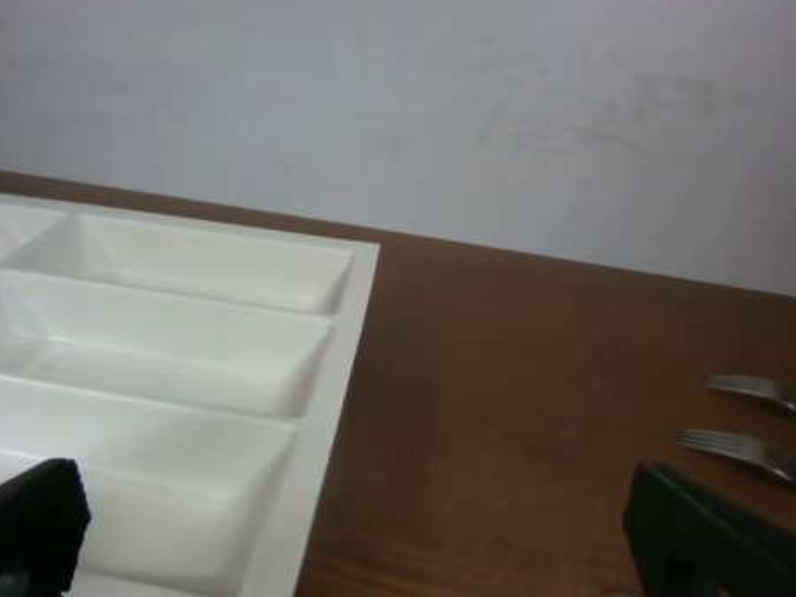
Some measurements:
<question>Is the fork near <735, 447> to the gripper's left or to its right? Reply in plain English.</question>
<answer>To bring the tool in line with the fork near <735, 447>, nudge it right.</answer>
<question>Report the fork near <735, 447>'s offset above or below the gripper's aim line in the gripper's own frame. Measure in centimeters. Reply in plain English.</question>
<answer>The up/down move of the end effector in its own frame that lines it up with the fork near <735, 447> is 17.3 cm down.</answer>
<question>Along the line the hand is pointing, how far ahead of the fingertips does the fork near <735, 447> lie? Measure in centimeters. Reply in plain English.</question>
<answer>The approach depth from the fingertips to the fork near <735, 447> is about 20.9 cm.</answer>
